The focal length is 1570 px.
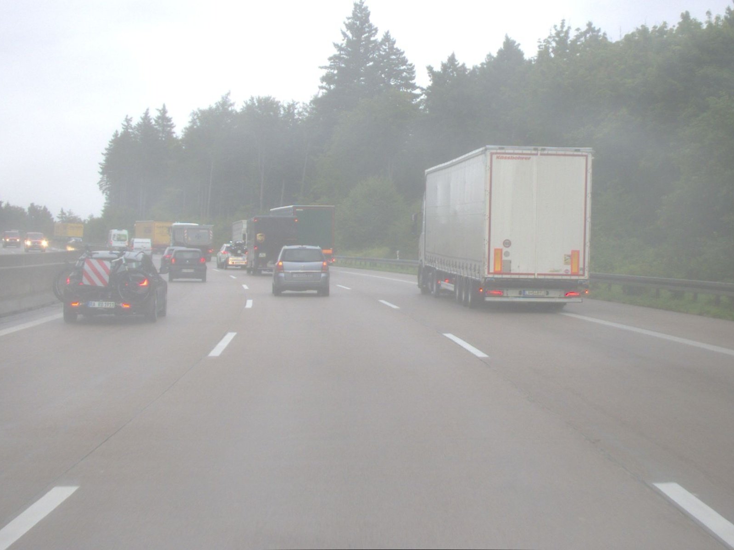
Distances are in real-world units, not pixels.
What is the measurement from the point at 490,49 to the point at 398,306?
6.28m

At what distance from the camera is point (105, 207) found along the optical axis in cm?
2858

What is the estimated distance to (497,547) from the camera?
26.9ft

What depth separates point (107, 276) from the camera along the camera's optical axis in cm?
2857

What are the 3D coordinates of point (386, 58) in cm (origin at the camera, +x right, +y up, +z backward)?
(45, 496, -3619)

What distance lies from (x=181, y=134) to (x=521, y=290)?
11064mm

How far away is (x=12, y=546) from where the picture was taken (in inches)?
325

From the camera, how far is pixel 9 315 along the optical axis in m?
28.3

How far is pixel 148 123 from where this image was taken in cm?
2857

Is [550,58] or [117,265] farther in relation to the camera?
[550,58]

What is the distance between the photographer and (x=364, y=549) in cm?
810

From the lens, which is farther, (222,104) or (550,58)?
(550,58)

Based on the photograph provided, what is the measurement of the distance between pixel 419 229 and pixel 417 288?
1.36 meters

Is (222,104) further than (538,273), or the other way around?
(538,273)

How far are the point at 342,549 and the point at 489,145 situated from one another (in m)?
28.9

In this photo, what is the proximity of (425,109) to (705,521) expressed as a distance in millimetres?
28037

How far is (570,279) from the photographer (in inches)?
1439

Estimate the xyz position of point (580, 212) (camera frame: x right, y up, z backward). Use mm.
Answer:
(4957, 1441, -36516)

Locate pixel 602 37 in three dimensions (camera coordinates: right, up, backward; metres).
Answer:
(5.43, 5.45, -36.14)

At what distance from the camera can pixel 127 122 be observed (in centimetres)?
2850

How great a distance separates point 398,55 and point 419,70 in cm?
58
